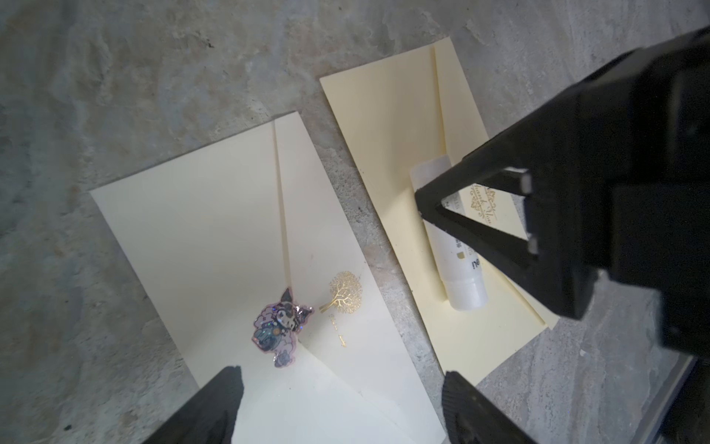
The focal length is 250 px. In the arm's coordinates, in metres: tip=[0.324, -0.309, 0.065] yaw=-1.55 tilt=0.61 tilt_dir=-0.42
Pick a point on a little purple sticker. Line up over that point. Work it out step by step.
Little purple sticker: pixel (282, 319)
Where the gripper would land: (313, 335)
Offset right in the image ≈ -0.018 m
Offset up in the image ≈ 0.009 m
Image right, in the arm's axes = (cos(yaw), sin(yaw)) = (cos(-1.55), sin(-1.55)) = (0.021, -1.000)
Image up, in the arm's axes = (-sin(yaw), cos(yaw)) = (1.000, 0.021)
Move = offset right · image right + offset up · image up = -0.018 · (0.021, -1.000) + 0.009 · (1.000, 0.021) = (0.009, 0.018) m
Target = tip + move = (0.324, -0.309) + (0.009, 0.018) = (0.333, -0.291) m
Length of the move = √(0.009² + 0.018²) = 0.02012 m
Already lined up (within 0.02 m)? 0.02012 ≥ 0.02, so no
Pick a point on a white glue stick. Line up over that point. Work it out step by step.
White glue stick: pixel (455, 256)
Where the gripper would land: (313, 335)
Offset right in the image ≈ 0.083 m
Offset up in the image ≈ 0.043 m
Image right, in the arm's axes = (cos(yaw), sin(yaw)) = (cos(-1.55), sin(-1.55)) = (0.021, -1.000)
Image up, in the arm's axes = (-sin(yaw), cos(yaw)) = (1.000, 0.021)
Move = offset right · image right + offset up · image up = 0.083 · (0.021, -1.000) + 0.043 · (1.000, 0.021) = (0.045, -0.082) m
Target = tip + move = (0.324, -0.309) + (0.045, -0.082) = (0.369, -0.391) m
Length of the move = √(0.045² + (-0.082)²) = 0.094 m
Already lined up (within 0.02 m)? 0.094 ≥ 0.02, so no
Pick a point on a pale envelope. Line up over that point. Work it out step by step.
Pale envelope: pixel (200, 224)
Where the gripper would land: (313, 335)
Offset right in the image ≈ -0.061 m
Offset up in the image ≈ 0.060 m
Image right, in the arm's axes = (cos(yaw), sin(yaw)) = (cos(-1.55), sin(-1.55)) = (0.021, -1.000)
Image up, in the arm's axes = (-sin(yaw), cos(yaw)) = (1.000, 0.021)
Move = offset right · image right + offset up · image up = -0.061 · (0.021, -1.000) + 0.060 · (1.000, 0.021) = (0.059, 0.062) m
Target = tip + move = (0.324, -0.309) + (0.059, 0.062) = (0.383, -0.247) m
Length of the move = √(0.059² + 0.062²) = 0.086 m
Already lined up (within 0.02 m)? 0.086 ≥ 0.02, so no
